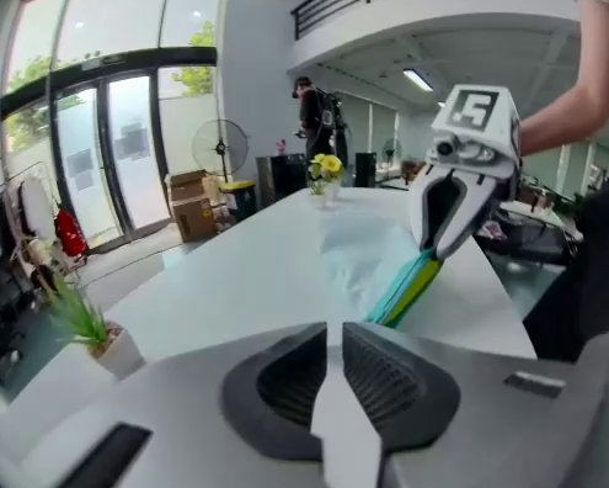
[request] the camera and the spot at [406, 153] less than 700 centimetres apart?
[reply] yes
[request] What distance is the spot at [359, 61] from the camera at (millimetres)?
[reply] 2364 millimetres
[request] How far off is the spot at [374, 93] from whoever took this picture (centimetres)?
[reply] 361.2 centimetres
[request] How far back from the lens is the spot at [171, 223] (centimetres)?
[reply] 274.2 centimetres
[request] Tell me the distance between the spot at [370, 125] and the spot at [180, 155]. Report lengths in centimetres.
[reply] 437.8 centimetres
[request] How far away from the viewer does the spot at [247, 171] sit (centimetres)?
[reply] 281.7 centimetres
